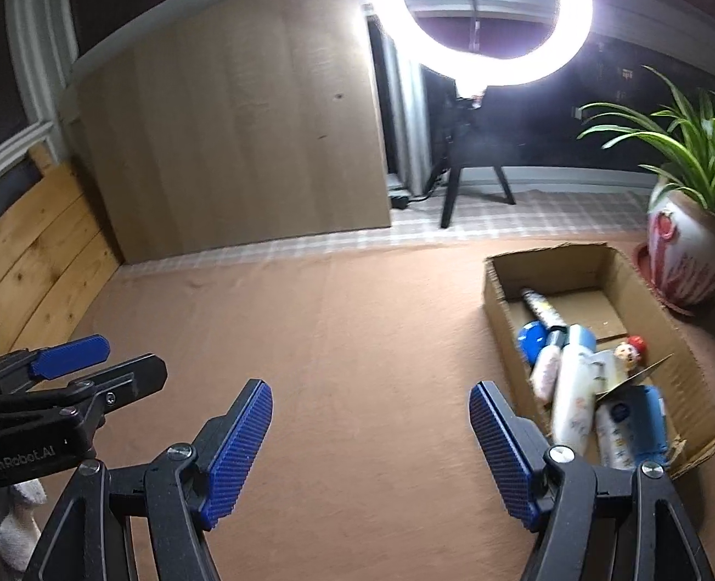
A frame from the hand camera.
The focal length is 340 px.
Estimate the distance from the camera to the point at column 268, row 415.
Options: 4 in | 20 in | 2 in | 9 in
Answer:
4 in
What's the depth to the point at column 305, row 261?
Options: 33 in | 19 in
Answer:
19 in
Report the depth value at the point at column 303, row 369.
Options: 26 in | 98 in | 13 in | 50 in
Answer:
13 in
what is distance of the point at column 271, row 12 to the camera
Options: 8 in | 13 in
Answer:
13 in
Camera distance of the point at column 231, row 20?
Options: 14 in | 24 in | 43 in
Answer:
14 in
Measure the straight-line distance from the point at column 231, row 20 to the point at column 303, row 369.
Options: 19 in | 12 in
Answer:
19 in
